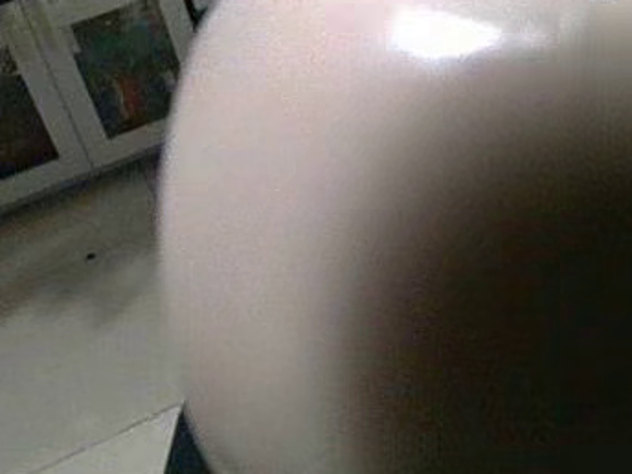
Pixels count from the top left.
| distance from camera to the point at column 256, row 403 (centimeters) | 7.0 |
| the point at column 298, row 57 depth (centimeters) | 6.2 |
| depth reading for the point at column 274, row 105 (centimeters) | 6.3 |
| line length the point at column 278, row 98 to the point at column 243, row 125 (centimeters) | 0.5 |
| measured distance the point at column 359, row 263 to the point at column 256, row 403 (centimeters) | 2.0 |
| the point at column 298, row 57 / the point at column 274, row 105 distance (centimeters) | 0.5 |
| distance from camera to the point at column 243, row 125 (centimeters) | 6.6 |
